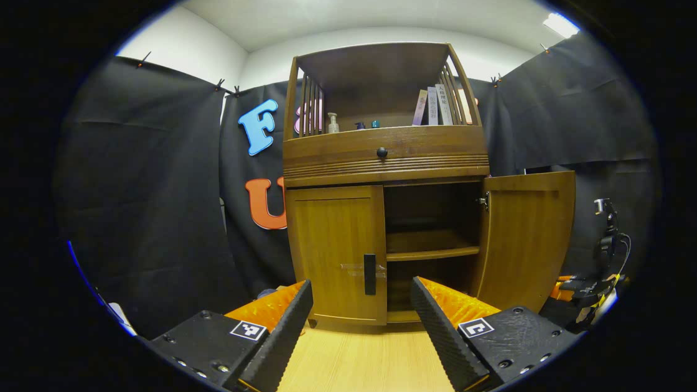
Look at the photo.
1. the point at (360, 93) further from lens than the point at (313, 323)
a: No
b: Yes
b: Yes
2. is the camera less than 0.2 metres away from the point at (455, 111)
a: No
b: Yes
a: No
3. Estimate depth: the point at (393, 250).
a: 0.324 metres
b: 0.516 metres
b: 0.516 metres
